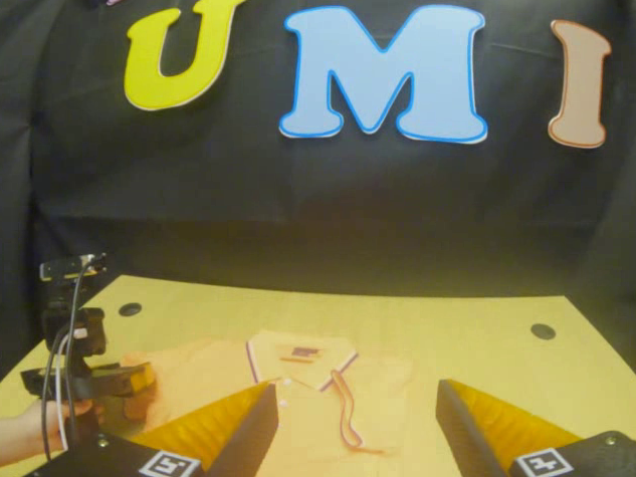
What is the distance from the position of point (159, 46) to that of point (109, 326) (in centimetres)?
65.0

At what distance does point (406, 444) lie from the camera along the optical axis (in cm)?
29.2

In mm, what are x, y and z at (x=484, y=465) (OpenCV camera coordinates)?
(49, 80, 65)

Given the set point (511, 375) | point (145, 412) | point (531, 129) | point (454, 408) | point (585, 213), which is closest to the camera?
point (454, 408)

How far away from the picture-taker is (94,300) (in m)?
0.59

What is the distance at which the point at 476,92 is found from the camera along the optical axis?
438 mm

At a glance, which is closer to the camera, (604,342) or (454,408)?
(454,408)

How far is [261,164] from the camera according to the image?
0.56 m

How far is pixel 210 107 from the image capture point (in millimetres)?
538

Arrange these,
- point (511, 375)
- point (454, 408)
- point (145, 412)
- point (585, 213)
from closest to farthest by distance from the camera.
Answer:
point (454, 408), point (145, 412), point (511, 375), point (585, 213)

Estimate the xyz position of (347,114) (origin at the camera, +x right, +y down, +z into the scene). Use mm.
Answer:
(44, -236, 502)

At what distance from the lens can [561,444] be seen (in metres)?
0.06

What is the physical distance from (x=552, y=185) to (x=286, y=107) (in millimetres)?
513

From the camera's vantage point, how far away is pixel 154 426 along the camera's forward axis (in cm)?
30.2

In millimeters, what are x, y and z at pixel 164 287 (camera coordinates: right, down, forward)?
(-355, 121, 668)

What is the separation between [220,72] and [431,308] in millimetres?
659

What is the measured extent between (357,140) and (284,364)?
420 millimetres

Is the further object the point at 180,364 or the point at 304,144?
the point at 304,144

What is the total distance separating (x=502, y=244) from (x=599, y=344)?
0.31m

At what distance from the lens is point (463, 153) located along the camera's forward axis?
48.8cm

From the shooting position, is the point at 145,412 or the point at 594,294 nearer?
the point at 145,412

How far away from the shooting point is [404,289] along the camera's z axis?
628 mm

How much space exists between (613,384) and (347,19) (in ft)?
2.75
